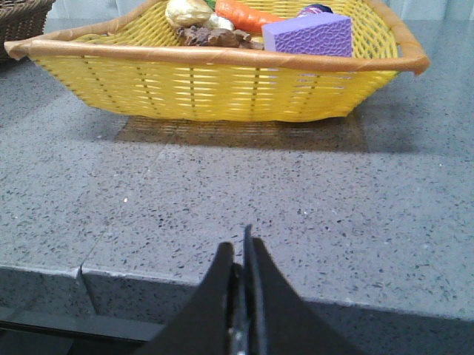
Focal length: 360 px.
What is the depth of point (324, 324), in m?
0.070
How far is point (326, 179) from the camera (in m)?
0.253
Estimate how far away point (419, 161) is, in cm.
26.7
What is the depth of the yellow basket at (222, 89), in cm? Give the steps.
Actual span ≈ 26.8 cm
Edge pixels: (35, 61), (429, 61)
Span in the image = 429 - 35 = 394 px
Depth = focal length × actual span / span in the image = 360 × 26.8 / 394 = 24.5 cm
